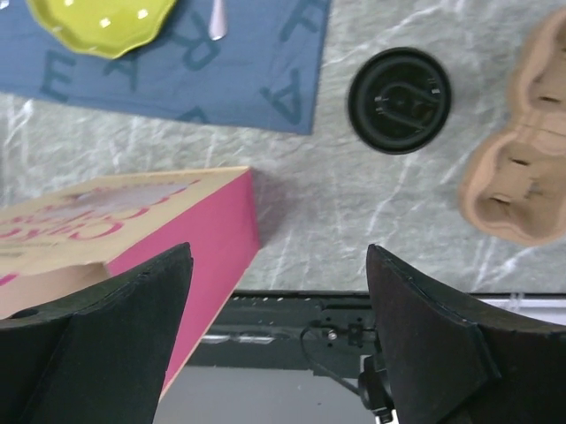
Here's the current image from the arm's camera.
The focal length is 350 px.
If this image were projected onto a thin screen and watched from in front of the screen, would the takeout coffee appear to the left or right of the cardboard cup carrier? left
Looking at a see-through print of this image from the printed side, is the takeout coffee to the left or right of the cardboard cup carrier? left
